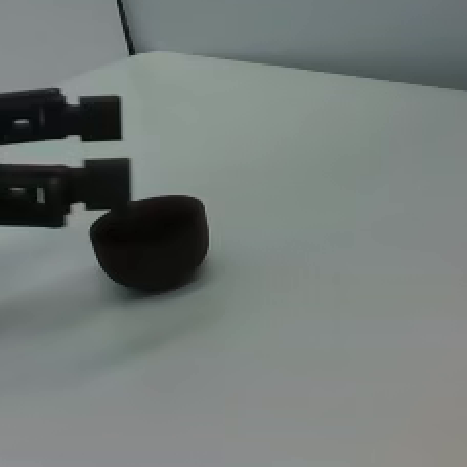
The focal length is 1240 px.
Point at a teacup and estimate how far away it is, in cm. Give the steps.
Position in the image: (150, 244)
Endpoints: (100, 259), (207, 232)
Size in the image = √((207 - 100)² + (259 - 232)²) = 110 px
True size ≈ 4.7 cm
Distance from the camera = focal length · true size / size in the image = 1240 · 4.7 / 110 = 53.0 cm
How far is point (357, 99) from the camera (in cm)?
72.5
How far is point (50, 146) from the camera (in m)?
0.786
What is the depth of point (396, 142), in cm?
63.9
